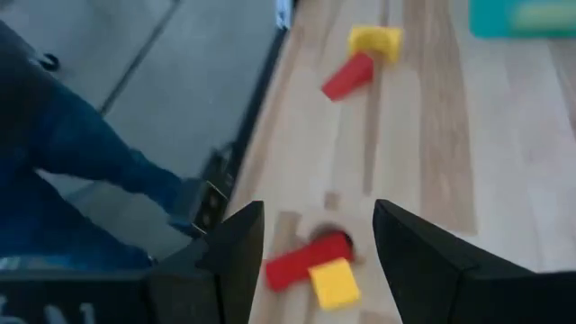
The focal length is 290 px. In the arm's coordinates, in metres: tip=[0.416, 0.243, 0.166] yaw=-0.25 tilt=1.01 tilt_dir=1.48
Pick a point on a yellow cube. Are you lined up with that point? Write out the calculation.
Yellow cube: at (337, 289)
Where the gripper would land, going straight down: (350, 294)
Offset right in the image ≈ -0.009 m
Offset up in the image ≈ 0.005 m
Image right, in the arm's axes = (cos(yaw), sin(yaw)) = (cos(-0.25), sin(-0.25)) = (0.969, -0.247)
Image up, in the arm's axes = (-sin(yaw), cos(yaw)) = (0.247, 0.969)
Move = offset right × image right + offset up × image up = -0.009 × (0.969, -0.247) + 0.005 × (0.247, 0.969) = (-0.007, 0.007) m
Target = tip + move = (0.416, 0.243) + (-0.007, 0.007) = (0.409, 0.250) m
Length of the move = √((-0.007)² + 0.007²) = 0.010 m
Lined up (within 0.02 m)? 0.010 < 0.02, so yes
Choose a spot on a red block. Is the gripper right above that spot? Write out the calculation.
Red block: at (286, 269)
Where the gripper would land, going straight down: (350, 294)
Offset right in the image ≈ -0.052 m
Offset up in the image ≈ 0.025 m
Image right, in the arm's axes = (cos(yaw), sin(yaw)) = (cos(-0.25), sin(-0.25)) = (0.969, -0.247)
Image up, in the arm's axes = (-sin(yaw), cos(yaw)) = (0.247, 0.969)
Move = offset right × image right + offset up × image up = -0.052 × (0.969, -0.247) + 0.025 × (0.247, 0.969) = (-0.044, 0.037) m
Target = tip + move = (0.416, 0.243) + (-0.044, 0.037) = (0.372, 0.280) m
Length of the move = √((-0.044)² + 0.037²) = 0.057 m
Lined up (within 0.02 m)? 0.057 ≥ 0.02, so no
